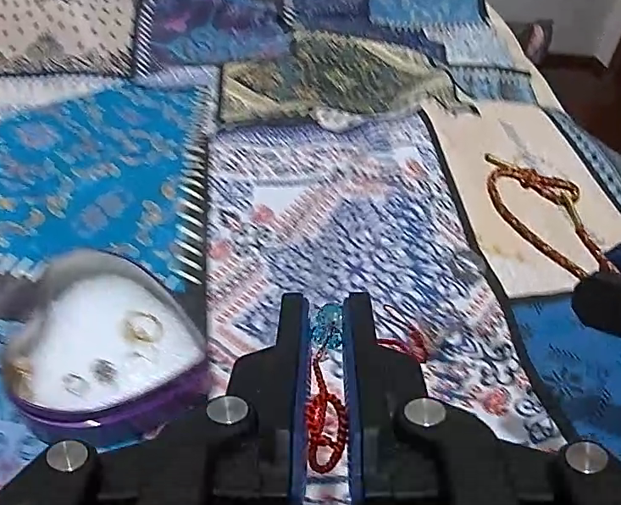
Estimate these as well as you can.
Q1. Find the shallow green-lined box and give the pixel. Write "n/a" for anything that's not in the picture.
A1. n/a

Q2. The spot at pixel (x=529, y=120) and the purple heart-shaped jewelry box located at (x=104, y=354): which one is nearer to the camera? Write "n/a" for anything that's not in the picture.
A2. The purple heart-shaped jewelry box located at (x=104, y=354)

